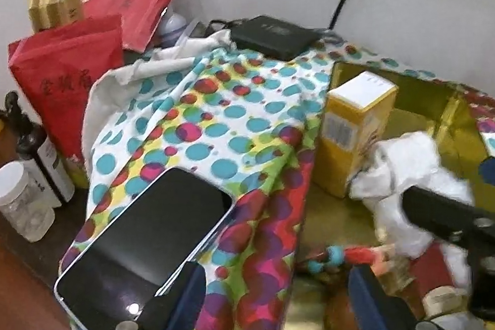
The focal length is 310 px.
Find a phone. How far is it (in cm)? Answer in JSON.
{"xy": [134, 260], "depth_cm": 20.1}
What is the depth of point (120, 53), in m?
0.321
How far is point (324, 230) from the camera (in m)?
0.233
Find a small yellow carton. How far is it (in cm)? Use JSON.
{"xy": [358, 107], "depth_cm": 19.3}
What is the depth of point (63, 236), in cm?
37.9
